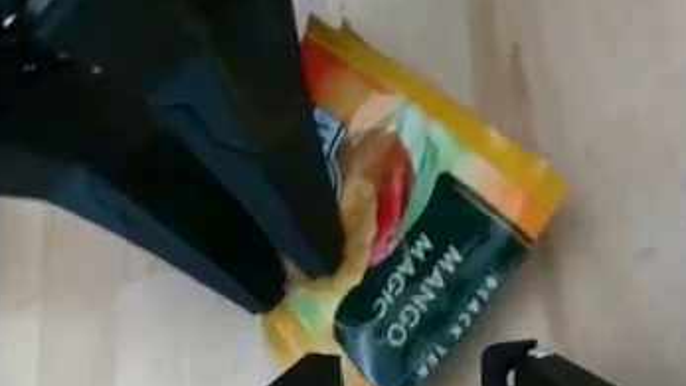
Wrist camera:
The estimated distance from the surface at (115, 167) to the surface at (163, 171) is 0.010 m.
The range from the camera to the surface at (441, 359) is 0.122 m.
The camera sees the surface at (115, 167) at a depth of 0.147 m.
The distance from the camera to the surface at (139, 291) is 0.196 m.
From the lens, the surface at (655, 256) is about 0.106 m away.
Looking at the surface at (534, 254) and the surface at (184, 381), what sits nearer the lens is the surface at (534, 254).
The z-distance from the camera to the surface at (163, 171) is 0.152 m.
